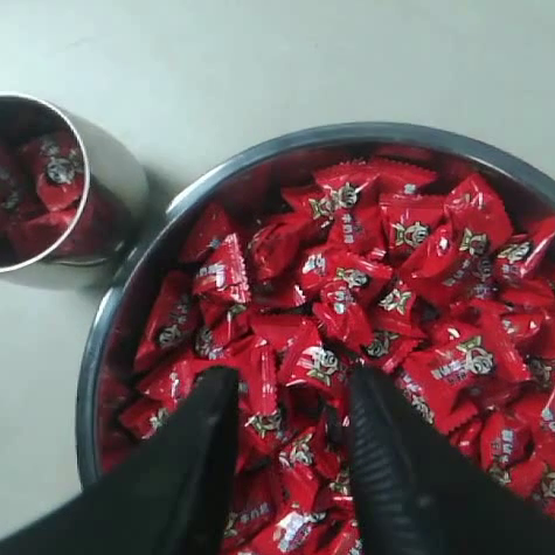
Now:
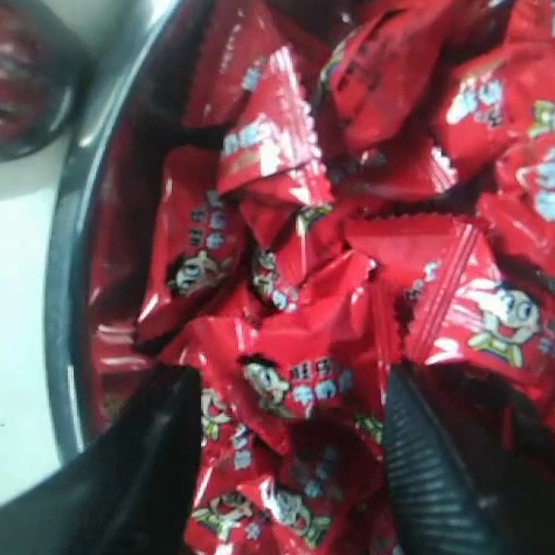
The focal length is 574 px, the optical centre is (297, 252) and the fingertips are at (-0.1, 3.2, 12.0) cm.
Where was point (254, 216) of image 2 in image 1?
[206, 309]
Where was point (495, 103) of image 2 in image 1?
[322, 266]
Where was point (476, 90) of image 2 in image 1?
[315, 260]
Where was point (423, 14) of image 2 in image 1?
[293, 226]
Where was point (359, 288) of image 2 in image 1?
[257, 348]
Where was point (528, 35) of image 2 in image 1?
[336, 241]
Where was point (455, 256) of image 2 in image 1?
[302, 335]
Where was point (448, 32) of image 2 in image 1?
[304, 235]
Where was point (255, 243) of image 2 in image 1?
[201, 325]
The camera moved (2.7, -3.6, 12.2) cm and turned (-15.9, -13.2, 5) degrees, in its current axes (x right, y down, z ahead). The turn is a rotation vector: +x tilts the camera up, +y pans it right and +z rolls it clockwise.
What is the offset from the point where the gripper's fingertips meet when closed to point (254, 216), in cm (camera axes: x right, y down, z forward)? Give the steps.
Match in image 1: (206, 309)
Lens distortion: small
Corrected for the turn = (206, 309) rotated by (15.9, 13.2, -5) degrees = (338, 150)
Disparity in x = 338 - 254 = 84 px
Pixels from centre = 338 - 297 = 41 px
Depth = (focal length × move right - pixels from centre × move ahead) / disparity = (574 × 2.7 - 41 × 12.2) / 84 = (1549.8 - 500.2) / 84 = 1049.6 / 84 = 12.5 cm
Right of the camera = (x - centre x) × depth / focal length = (254 - 297) × 12.5 / 574 = -0.9 cm
Down from the camera = (y - centre y) × depth / focal length = (216 - 252) × 12.5 / 574 = -0.8 cm
Offset = (right, down, depth) - fingertips = (-0.9, -0.8, 12.5) - (-0.1, 3.2, 12.0) = (-0.8, -4.0, 0.5) cm
Between the fingers? no
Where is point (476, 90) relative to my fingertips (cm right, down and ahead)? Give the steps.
Match in image 1: (315, 260)
Lens distortion: small
Corrected for the turn = (315, 260) rotated by (15.9, 13.2, -5) degrees = (448, 86)
Disparity in x = 448 - 476 = -28 px
Pixels from centre = 448 - 297 = 151 px
Depth = (focal length × move right - pixels from centre × move ahead) / disparity = (574 × 2.7 - 151 × 12.2) / (-28) = (1549.8 - 1842.2) / (-28) = -292.4 / (-28) = 10.4 cm
Right of the camera = (x - centre x) × depth / focal length = (476 - 297) × 10.4 / 574 = 3.2 cm
Down from the camera = (y - centre y) × depth / focal length = (90 - 252) × 10.4 / 574 = -2.9 cm
Offset = (right, down, depth) - fingertips = (3.2, -2.9, 10.4) - (-0.1, 3.2, 12.0) = (3.3, -6.1, -1.6) cm
Between the fingers? no
